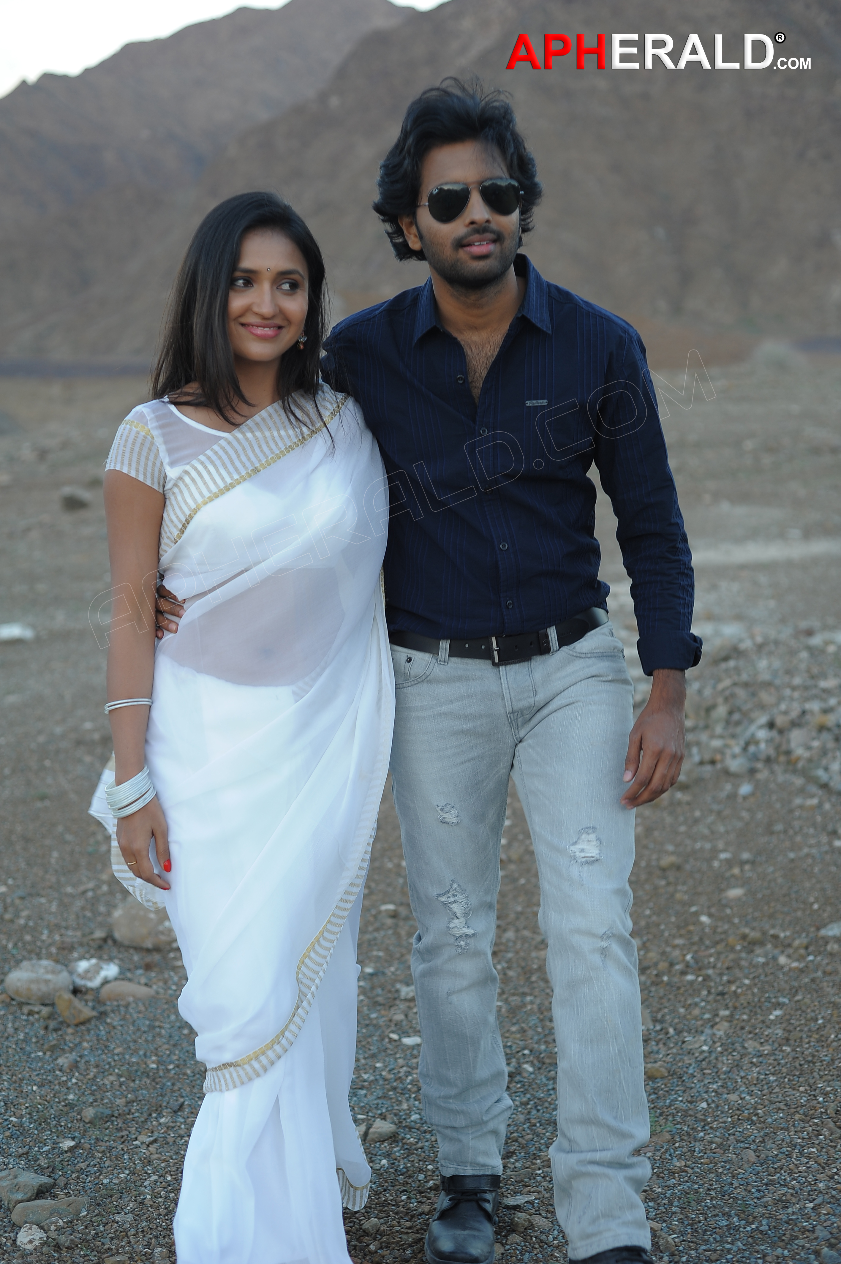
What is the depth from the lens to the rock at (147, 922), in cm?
422.8
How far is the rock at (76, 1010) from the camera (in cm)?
371.6
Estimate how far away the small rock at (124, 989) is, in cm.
383.5
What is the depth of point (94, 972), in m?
3.910
